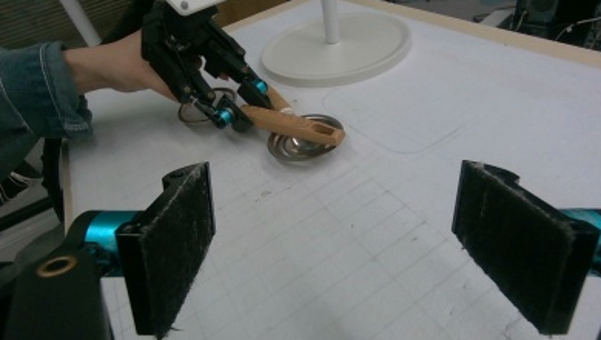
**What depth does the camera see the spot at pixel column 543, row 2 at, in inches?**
Roughly 52 in.

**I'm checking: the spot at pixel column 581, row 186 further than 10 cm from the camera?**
Yes.

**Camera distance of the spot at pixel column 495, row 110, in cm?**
Roughly 31 cm.

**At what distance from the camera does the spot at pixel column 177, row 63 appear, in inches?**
Roughly 12 in.

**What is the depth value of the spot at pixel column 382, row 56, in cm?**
Roughly 41 cm.

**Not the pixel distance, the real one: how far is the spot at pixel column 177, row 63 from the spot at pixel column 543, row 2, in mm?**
Roughly 1575 mm.

